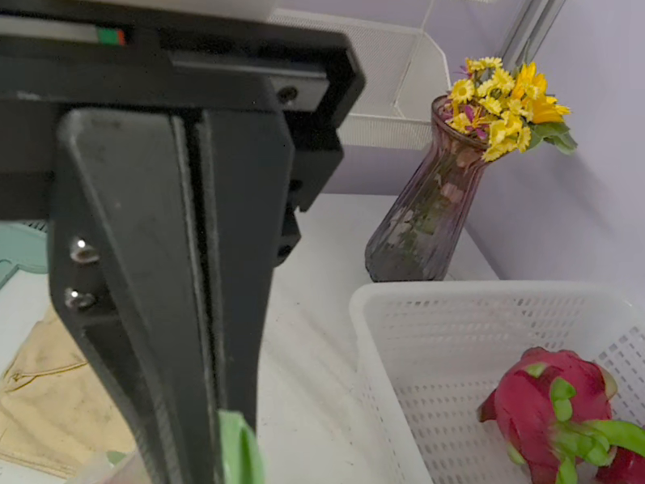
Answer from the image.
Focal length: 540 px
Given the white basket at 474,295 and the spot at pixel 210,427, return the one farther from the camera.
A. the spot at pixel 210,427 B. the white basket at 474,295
B.
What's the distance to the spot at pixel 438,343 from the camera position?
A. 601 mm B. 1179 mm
A.
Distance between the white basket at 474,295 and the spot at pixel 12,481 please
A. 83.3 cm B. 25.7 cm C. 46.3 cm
C.
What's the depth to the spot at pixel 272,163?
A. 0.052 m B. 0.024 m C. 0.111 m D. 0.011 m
C.
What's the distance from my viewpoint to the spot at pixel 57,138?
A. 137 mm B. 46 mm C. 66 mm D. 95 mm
D.
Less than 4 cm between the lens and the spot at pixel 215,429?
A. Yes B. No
B.
